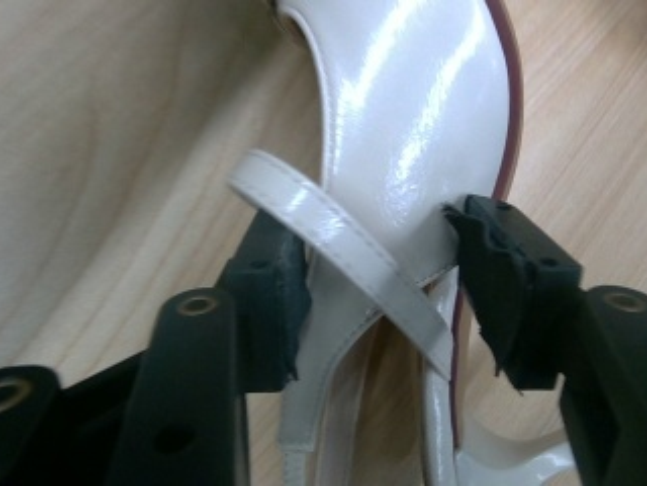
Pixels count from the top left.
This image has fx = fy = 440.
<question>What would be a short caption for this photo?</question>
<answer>Robot gripper at a glossy white sandal</answer>
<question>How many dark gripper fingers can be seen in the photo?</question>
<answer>Two fingers</answer>
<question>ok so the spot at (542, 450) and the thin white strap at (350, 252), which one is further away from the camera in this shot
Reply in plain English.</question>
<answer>Given the spot at (542, 450) and the thin white strap at (350, 252), the farther one from the lens is the spot at (542, 450).</answer>
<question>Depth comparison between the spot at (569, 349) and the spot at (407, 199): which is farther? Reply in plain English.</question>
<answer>Depth comparison of the spot at (569, 349) and the spot at (407, 199): the farther is the spot at (407, 199).</answer>
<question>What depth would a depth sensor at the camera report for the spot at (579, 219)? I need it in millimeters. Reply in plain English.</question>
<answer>The camera is separated from the spot at (579, 219) by 170 mm.</answer>
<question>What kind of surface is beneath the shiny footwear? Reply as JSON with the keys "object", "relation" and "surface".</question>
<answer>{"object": "shiny footwear", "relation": "on", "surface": "light wood-grain surface"}</answer>
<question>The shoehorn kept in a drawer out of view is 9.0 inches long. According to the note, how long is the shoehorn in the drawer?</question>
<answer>The shoehorn is 9.0 inches long.</answer>
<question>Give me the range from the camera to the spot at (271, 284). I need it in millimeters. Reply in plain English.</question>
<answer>As far as I can tell, the spot at (271, 284) is 79 mm from the camera.</answer>
